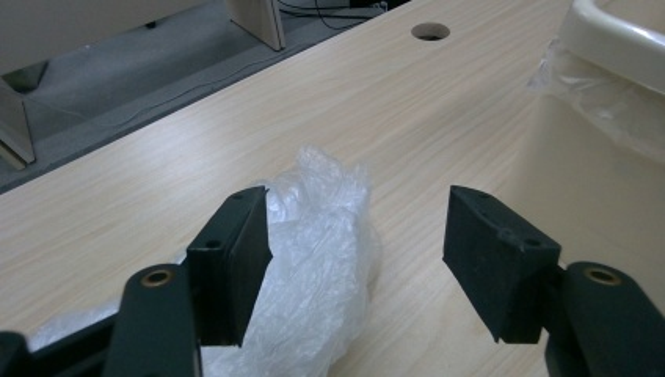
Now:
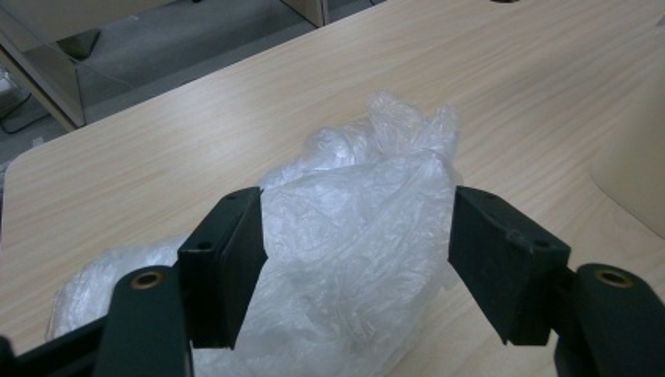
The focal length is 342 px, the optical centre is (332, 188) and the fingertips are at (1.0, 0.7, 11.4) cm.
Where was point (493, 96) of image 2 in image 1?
[420, 132]
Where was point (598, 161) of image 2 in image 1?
[505, 190]
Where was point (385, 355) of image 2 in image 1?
out of view
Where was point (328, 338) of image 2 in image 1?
out of view
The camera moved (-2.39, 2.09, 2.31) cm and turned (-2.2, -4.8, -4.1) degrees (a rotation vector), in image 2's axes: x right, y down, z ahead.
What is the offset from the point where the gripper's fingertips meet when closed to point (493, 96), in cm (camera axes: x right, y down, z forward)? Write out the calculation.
In image 1: (420, 132)
Lens distortion: small
Without the rotation = (420, 132) rotated by (2.2, 4.8, 4.1) degrees = (456, 124)
Parallax in x = 456 − 493 = -37 px
Pixels from centre = 456 − 332 = 124 px
Depth = (focal length × move right − pixels from centre × move ahead) ÷ parallax = (342 × (-2.39) − 124 × 2.31) ÷ (-37) = (-817.38 − 286.44) ÷ (-37) = -1103.82 ÷ (-37) = 29.8 cm
Right of the camera ≈ 14.1 cm
Down from the camera ≈ -8.1 cm
Offset = (right, down, depth) − fingertips = (14.1, -8.1, 29.8) − (1.0, 0.7, 11.4) = (13.1, -8.8, 18.4) cm
Would closing now pinch that exact spot? no
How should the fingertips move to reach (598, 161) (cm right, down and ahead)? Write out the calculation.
In image 1: (505, 190)
Lens distortion: small
Without the rotation = (505, 190) rotated by (2.2, 4.8, 4.1) degrees = (542, 191)
Parallax in x = 542 − 598 = -56 px
Pixels from centre = 542 − 332 = 210 px
Depth = (focal length × move right − pixels from centre × move ahead) ÷ parallax = (342 × (-2.39) − 210 × 2.31) ÷ (-56) = (-817.38 − 485.1) ÷ (-56) = -1302.48 ÷ (-56) = 23.3 cm
Right of the camera ≈ 18.4 cm
Down from the camera ≈ -1.9 cm
Offset = (right, down, depth) − fingertips = (18.4, -1.9, 23.3) − (1.0, 0.7, 11.4) = (17.4, -2.6, 11.9) cm
Would closing now pinch that exact spot? no
